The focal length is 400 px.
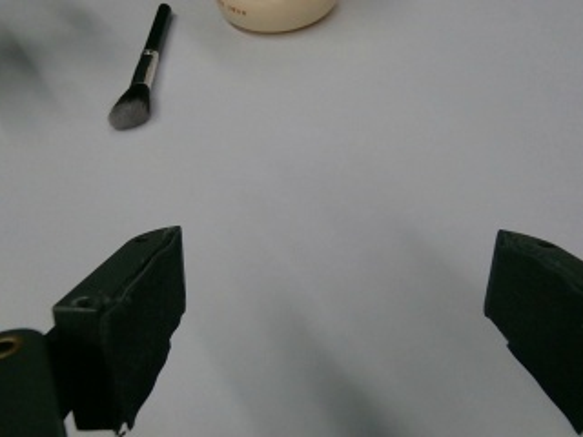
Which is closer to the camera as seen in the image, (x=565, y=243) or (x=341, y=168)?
(x=565, y=243)

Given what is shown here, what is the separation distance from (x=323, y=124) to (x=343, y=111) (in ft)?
0.056

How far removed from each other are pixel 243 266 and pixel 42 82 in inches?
9.46

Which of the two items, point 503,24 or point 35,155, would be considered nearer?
point 35,155

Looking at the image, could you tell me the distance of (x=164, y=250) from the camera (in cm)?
8.5

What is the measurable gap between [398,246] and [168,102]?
18.7 centimetres

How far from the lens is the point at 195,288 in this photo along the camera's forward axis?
7.45 inches

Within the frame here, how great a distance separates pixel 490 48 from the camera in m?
0.278

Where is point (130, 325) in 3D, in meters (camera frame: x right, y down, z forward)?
(-0.029, 0.019, 0.071)

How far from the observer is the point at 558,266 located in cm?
7.6

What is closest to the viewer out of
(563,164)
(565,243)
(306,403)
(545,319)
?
(545,319)

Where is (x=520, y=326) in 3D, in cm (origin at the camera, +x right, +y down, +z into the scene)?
(5.0, 2.4, 8.5)

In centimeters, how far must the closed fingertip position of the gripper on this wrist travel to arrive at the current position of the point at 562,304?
5.7

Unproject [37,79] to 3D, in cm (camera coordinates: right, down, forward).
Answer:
(-19.9, -10.9, 31.1)

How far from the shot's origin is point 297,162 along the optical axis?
9.07 inches

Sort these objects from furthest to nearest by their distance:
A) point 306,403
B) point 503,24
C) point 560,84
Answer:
point 503,24
point 560,84
point 306,403

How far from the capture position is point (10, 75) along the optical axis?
1.039 feet

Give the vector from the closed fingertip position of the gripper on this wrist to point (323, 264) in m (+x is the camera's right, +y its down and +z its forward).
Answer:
(0.005, 0.016, 0.078)

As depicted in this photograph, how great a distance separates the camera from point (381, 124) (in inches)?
9.55

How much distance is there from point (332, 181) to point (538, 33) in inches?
8.03

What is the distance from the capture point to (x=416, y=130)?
0.777 ft

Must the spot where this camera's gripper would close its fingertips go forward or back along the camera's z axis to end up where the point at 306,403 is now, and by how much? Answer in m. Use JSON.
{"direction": "forward", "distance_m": 0.043}

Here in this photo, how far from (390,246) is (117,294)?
146 mm

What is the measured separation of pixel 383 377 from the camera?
6.20 inches

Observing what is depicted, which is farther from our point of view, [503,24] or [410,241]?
[503,24]

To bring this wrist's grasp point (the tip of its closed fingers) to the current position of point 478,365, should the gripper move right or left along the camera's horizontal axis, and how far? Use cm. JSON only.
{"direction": "right", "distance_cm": 6.4}
